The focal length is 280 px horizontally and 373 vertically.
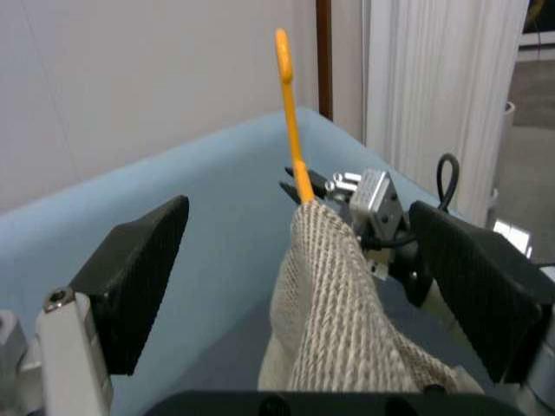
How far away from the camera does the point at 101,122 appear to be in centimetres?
62.4

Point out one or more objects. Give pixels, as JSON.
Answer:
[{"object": "garment", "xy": [334, 317]}]

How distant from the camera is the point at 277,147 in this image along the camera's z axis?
2.622 feet

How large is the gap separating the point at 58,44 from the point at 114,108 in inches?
5.08

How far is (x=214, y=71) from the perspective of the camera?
2.571 ft

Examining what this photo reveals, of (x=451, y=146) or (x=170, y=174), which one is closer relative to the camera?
(x=170, y=174)

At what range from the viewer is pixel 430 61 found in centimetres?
100.6

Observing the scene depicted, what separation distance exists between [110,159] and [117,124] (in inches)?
2.53

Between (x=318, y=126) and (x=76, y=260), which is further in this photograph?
(x=318, y=126)

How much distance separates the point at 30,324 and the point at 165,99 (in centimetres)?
44.8

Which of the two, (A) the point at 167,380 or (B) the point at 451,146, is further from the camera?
(B) the point at 451,146

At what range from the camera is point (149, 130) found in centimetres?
69.7

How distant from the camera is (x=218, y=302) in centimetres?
74.0

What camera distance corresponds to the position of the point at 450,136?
104.1 centimetres

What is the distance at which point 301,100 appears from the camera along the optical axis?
103.7 centimetres

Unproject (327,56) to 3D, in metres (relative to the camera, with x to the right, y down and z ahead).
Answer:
(0.172, -0.370, 0.910)

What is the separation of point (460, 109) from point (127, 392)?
1.197 m

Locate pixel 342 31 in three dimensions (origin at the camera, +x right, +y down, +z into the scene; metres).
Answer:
(0.265, -0.519, 1.092)
